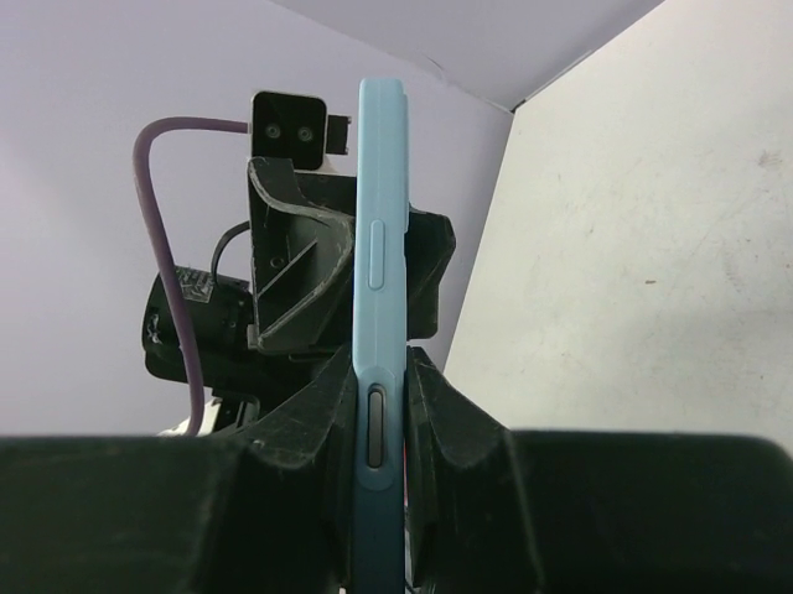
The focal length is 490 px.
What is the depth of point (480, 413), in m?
0.09
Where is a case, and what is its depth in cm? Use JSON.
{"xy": [381, 185], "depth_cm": 12.4}
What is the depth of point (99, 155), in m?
0.70
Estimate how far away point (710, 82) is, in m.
0.45
